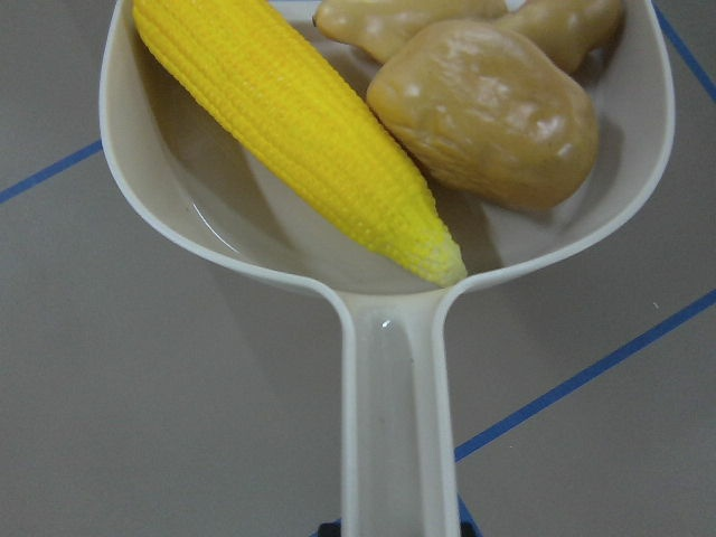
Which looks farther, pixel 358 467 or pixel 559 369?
pixel 559 369

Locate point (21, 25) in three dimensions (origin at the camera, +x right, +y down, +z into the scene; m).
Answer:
(-0.318, -0.233, 0.488)

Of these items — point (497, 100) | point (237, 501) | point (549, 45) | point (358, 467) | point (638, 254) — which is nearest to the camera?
point (358, 467)

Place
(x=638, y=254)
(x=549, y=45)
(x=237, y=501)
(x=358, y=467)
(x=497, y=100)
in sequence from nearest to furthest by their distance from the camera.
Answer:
(x=358, y=467) → (x=497, y=100) → (x=549, y=45) → (x=237, y=501) → (x=638, y=254)

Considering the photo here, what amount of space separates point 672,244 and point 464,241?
347mm

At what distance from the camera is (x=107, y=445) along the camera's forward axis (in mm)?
438

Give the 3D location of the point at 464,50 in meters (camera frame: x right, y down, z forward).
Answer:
(0.039, -0.081, 0.192)

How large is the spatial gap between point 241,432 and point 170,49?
0.325 meters

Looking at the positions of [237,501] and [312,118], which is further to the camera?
[237,501]

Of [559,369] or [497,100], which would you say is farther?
[559,369]

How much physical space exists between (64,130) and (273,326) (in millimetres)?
265

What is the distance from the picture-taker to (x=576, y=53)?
21.7 centimetres

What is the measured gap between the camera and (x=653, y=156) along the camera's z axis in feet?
0.598

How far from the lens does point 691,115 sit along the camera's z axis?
47.9cm

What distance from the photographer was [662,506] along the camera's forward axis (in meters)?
0.436

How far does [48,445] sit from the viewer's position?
0.439m

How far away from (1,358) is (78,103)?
238 mm

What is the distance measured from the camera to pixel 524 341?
447 millimetres

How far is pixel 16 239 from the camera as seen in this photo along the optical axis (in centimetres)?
46.3

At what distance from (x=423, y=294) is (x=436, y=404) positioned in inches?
1.25

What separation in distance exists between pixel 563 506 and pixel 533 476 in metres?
0.036

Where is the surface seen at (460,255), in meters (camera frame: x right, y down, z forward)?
(0.038, -0.006, 0.195)

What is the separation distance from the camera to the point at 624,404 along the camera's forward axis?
44.7 cm
